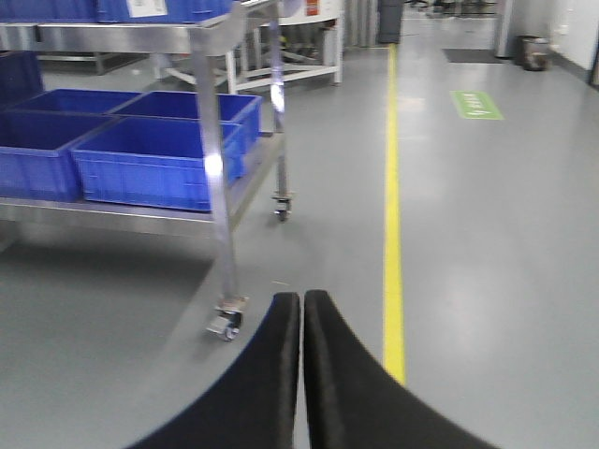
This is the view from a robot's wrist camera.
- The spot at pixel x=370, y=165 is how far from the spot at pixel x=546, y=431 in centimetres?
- About 166 cm.
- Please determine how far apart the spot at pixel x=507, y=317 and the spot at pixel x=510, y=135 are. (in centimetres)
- About 183 cm.
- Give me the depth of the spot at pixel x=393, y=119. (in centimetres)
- About 328 cm.
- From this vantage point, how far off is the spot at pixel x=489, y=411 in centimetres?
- About 118 cm.
